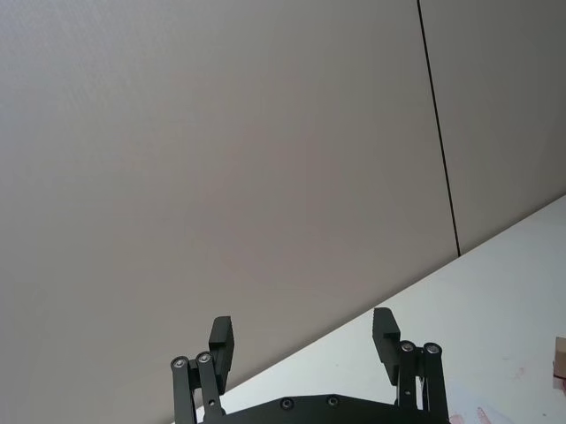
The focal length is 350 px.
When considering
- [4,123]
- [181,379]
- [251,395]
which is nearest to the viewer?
[181,379]

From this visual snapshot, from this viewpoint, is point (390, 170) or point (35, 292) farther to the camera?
point (390, 170)

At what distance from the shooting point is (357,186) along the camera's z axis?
0.44 metres

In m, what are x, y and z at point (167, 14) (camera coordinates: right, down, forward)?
(-0.110, -0.182, 0.326)

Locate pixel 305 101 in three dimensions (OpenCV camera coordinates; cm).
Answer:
(2.4, -12.0, 39.6)

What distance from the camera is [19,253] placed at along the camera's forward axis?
30.6cm

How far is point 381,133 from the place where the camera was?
0.45m

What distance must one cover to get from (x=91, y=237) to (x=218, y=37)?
0.760ft

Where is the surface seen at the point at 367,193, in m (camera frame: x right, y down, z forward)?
(0.107, -0.018, 0.450)

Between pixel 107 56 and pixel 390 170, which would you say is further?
pixel 390 170

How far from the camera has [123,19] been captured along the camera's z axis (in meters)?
0.31

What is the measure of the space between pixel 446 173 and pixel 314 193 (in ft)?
0.72

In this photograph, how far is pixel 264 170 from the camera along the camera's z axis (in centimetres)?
38.9

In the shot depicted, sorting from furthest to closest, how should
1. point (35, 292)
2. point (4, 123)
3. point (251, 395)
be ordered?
point (251, 395) > point (35, 292) > point (4, 123)

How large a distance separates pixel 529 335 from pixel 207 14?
0.47 meters

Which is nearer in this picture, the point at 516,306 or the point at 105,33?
the point at 105,33

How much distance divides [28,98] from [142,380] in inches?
11.56

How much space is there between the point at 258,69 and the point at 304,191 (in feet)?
0.47

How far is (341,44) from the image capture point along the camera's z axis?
0.40 meters

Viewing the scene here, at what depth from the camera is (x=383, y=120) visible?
1.455 ft

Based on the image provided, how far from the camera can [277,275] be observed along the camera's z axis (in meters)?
0.41

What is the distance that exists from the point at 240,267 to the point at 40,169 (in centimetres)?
21.4

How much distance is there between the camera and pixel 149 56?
32.5 centimetres
